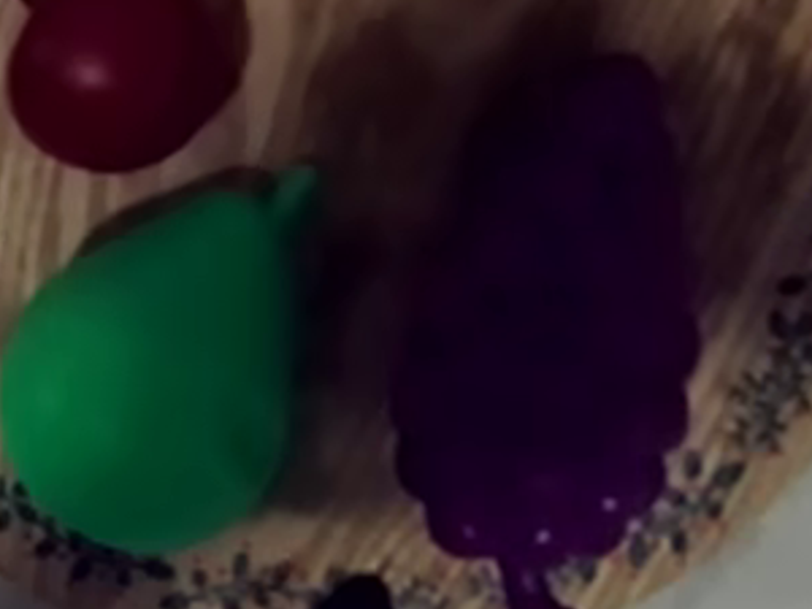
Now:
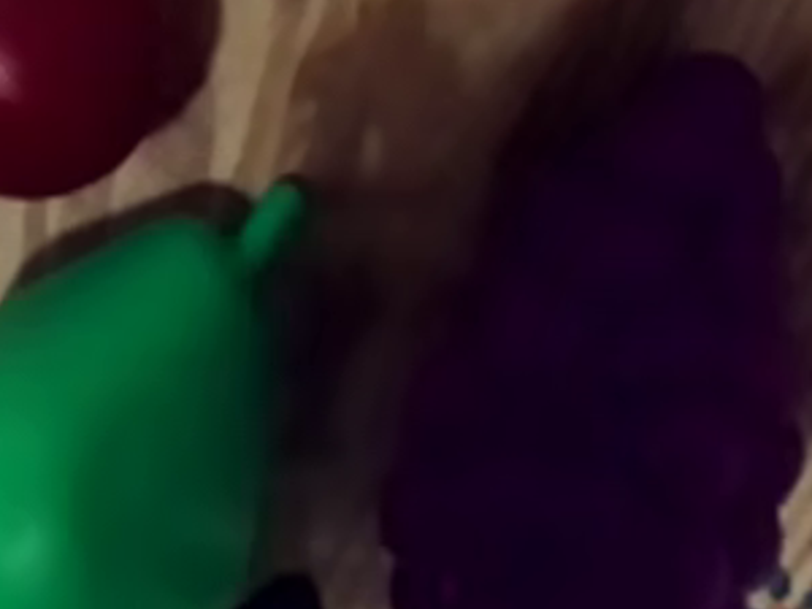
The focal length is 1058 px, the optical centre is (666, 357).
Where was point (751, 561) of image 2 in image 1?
[666, 422]
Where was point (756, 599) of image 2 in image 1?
[673, 471]
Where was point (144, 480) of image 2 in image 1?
[215, 375]
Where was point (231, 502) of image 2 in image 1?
[274, 398]
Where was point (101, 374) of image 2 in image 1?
[182, 297]
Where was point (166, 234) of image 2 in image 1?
[218, 200]
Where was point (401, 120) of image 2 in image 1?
[390, 113]
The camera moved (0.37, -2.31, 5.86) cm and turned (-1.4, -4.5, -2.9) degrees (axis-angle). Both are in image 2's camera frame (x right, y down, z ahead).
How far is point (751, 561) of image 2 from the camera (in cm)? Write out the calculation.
Same point in image 1: (666, 422)
Lens distortion: small
With the camera's turn undone = (666, 422) rotated by (1.4, 4.5, 2.9) degrees = (747, 398)
Disparity in y = 398 - 561 = -163 px
Pixels from centre = 398 - 357 = 41 px
Depth = (focal length × move down - pixels from centre × move ahead) / disparity = (1058 × (-2.31) - 41 × 5.86) / (-163) = (-2443.98 - 240.26) / (-163) = -2684.24 / (-163) = 16.5 cm
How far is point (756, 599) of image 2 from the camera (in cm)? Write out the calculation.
Same point in image 1: (673, 471)
Lens distortion: small
With the camera's turn undone = (673, 471) rotated by (1.4, 4.5, 2.9) degrees = (751, 448)
Disparity in y = 448 - 599 = -151 px
Pixels from centre = 448 - 357 = 91 px
Depth = (focal length × move down - pixels from centre × move ahead) / disparity = (1058 × (-2.31) - 91 × 5.86) / (-151) = (-2443.98 - 533.26) / (-151) = -2977.24 / (-151) = 19.7 cm
